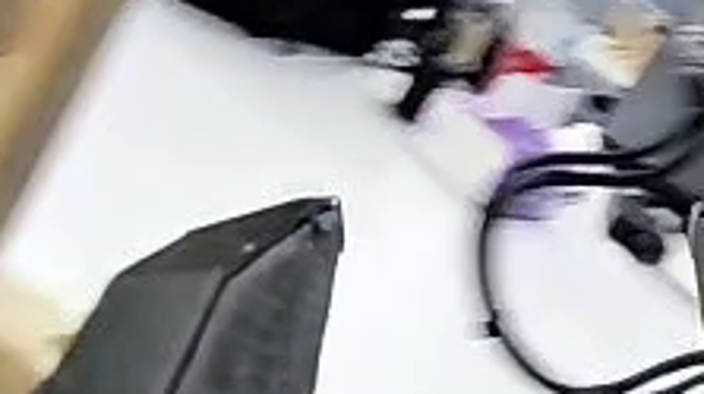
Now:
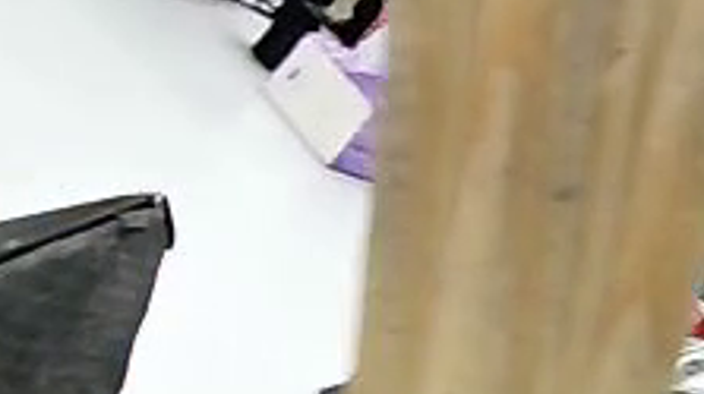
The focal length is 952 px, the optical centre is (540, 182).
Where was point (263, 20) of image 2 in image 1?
[397, 77]
